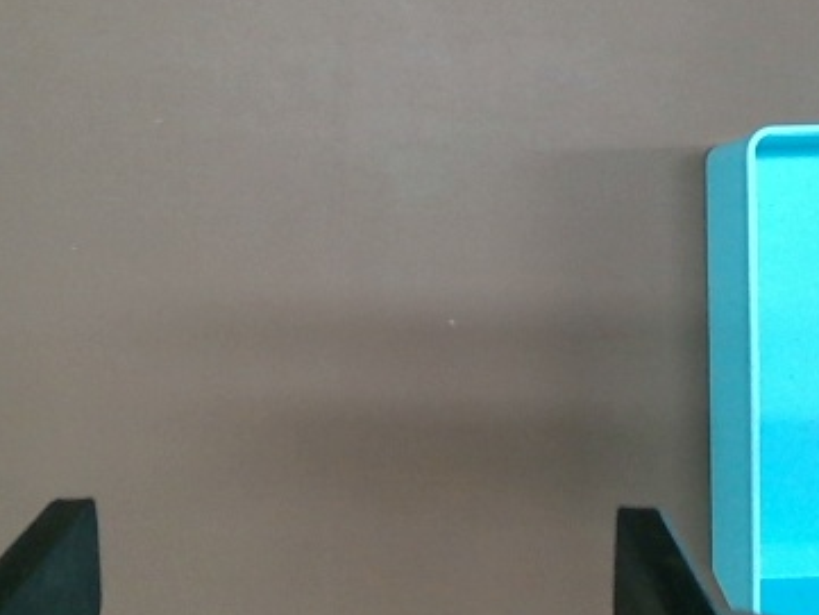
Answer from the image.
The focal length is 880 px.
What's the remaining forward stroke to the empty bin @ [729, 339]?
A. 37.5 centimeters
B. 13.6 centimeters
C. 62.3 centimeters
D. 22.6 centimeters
A.

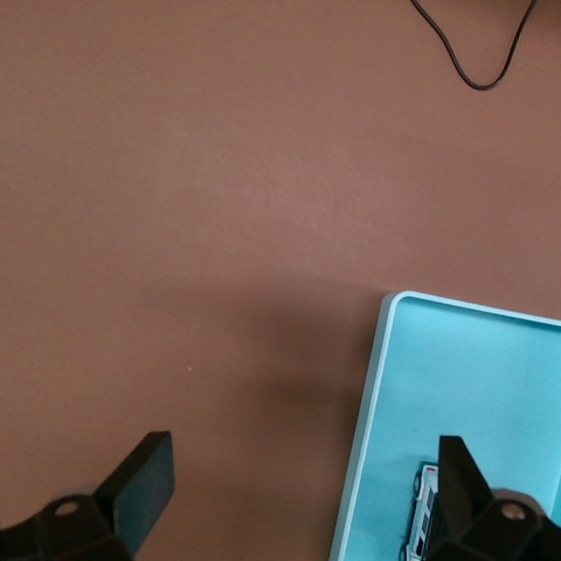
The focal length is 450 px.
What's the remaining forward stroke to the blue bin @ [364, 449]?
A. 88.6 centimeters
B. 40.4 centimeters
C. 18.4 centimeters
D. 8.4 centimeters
C.

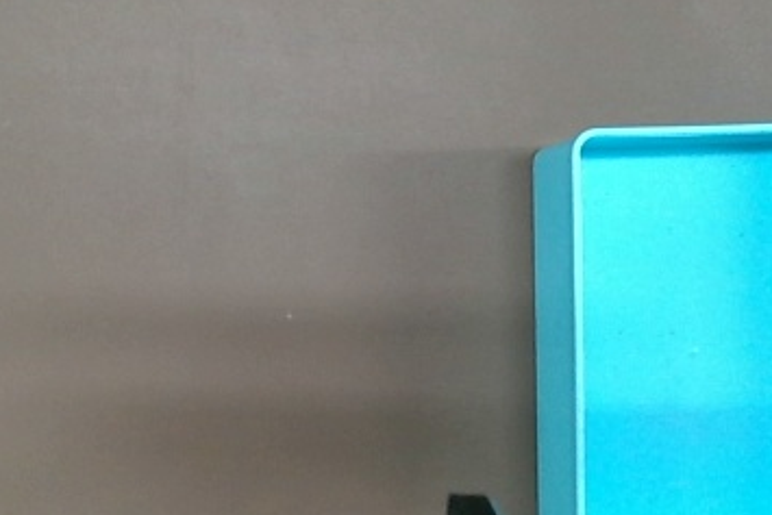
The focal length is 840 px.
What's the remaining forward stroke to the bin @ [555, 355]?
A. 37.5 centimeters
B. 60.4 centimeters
A.

